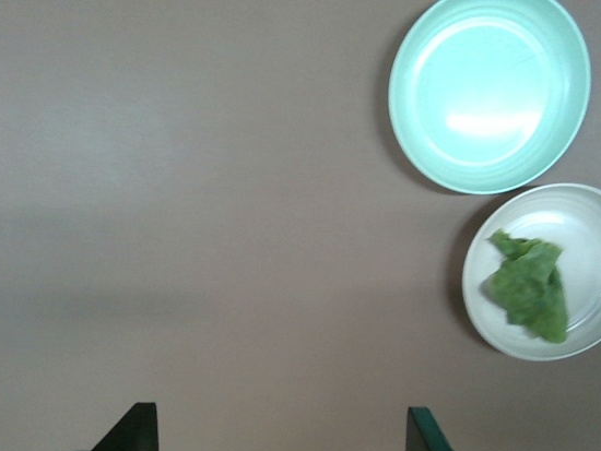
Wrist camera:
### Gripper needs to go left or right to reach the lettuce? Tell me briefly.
To bring the tool in line with the lettuce, nudge it right.

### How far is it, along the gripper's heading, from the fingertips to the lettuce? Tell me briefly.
The approach-axis offset between the TCP and the lettuce is 29.6 cm.

